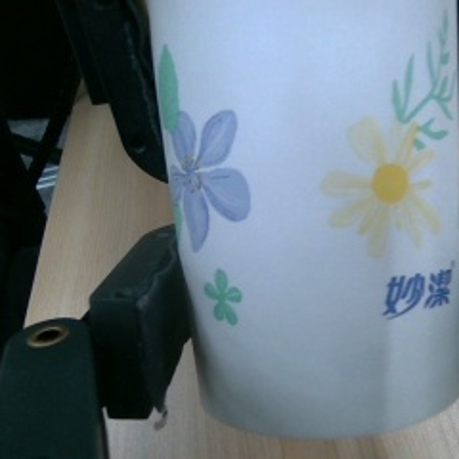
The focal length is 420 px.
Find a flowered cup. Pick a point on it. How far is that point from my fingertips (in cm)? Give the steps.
Where the fingertips would meet: at (315, 253), depth ~ 11.2 cm
Flowered cup: at (306, 87), depth ~ 5.6 cm
Ahead = object depth - fingertip depth = 5.6 - 11.2 = -5.6 cm
Right of the fingertips ~ -0.6 cm
Down from the fingertips ~ -2.6 cm
Total distance = sqrt(ahead**2 + right**2 + down**2) = sqrt((-5.6)**2 + (-0.6)**2 + (-2.6)**2) = 6.2 cm
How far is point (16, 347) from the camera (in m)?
0.061
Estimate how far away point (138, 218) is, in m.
0.236
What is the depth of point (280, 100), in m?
0.056
